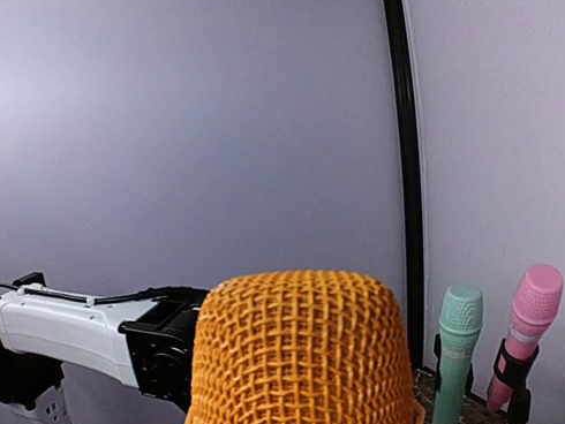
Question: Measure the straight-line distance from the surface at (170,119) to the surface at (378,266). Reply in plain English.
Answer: The distance of the surface at (170,119) from the surface at (378,266) is about 52.9 centimeters.

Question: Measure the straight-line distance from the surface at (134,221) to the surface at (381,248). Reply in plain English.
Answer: The distance of the surface at (134,221) from the surface at (381,248) is about 51.3 centimeters.

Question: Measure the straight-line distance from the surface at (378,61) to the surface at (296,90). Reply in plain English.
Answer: The distance of the surface at (378,61) from the surface at (296,90) is about 20.8 centimeters.

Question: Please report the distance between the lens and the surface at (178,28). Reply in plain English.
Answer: In this image, the depth of the surface at (178,28) is roughly 60.5 centimeters.

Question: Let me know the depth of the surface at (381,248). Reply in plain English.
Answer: Along the camera's viewing axis, the surface at (381,248) is 84.1 centimeters out.

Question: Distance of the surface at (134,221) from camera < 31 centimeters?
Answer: no

